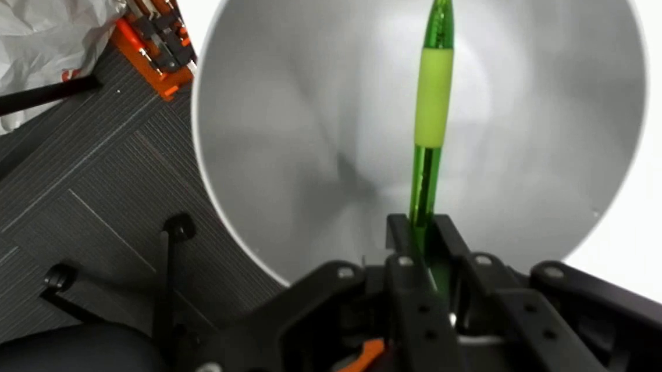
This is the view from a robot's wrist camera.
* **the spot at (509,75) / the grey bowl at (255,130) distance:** 13.1 centimeters
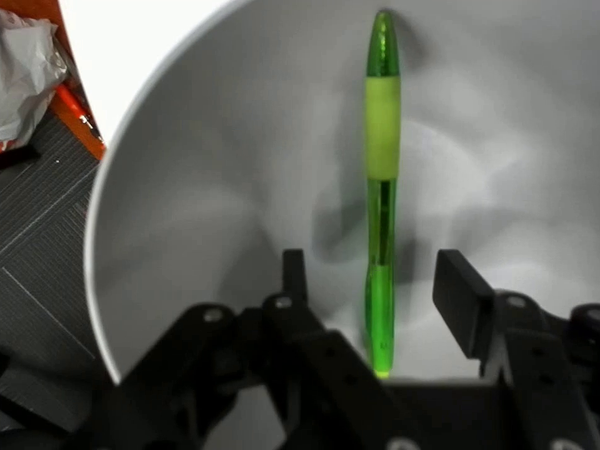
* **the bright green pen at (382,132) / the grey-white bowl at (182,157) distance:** 6.2 centimeters
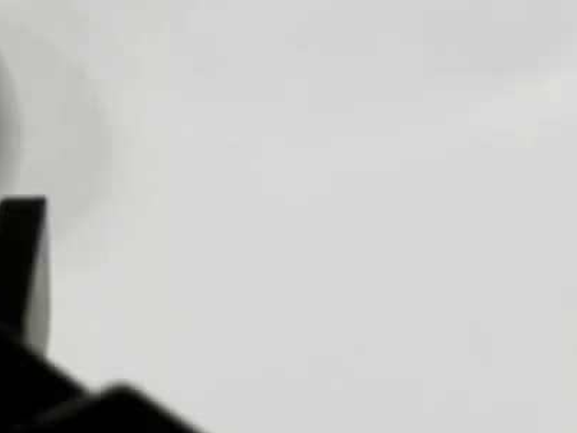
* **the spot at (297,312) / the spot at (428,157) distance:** 12.7 centimeters
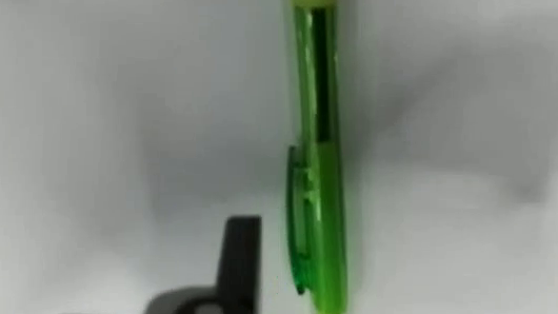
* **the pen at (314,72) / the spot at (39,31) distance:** 6.4 centimeters
